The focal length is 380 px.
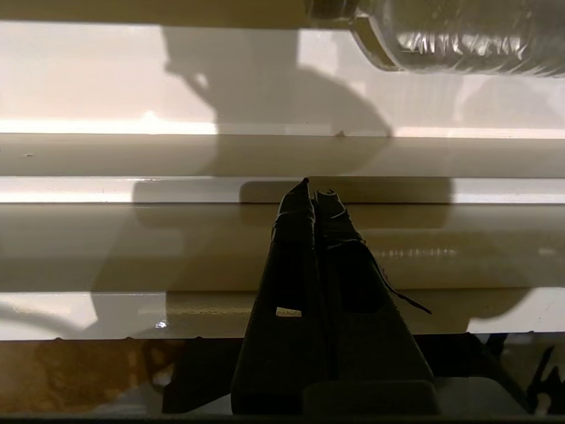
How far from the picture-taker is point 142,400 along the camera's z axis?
0.712 metres

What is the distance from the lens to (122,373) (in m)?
0.679

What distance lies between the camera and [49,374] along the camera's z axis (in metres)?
0.668

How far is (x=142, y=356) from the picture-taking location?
26.17 inches

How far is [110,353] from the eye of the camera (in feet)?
2.152

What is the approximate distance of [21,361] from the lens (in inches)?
25.64

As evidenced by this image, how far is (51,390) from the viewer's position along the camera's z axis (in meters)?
0.686

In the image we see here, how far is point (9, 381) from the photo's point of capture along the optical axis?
2.198ft
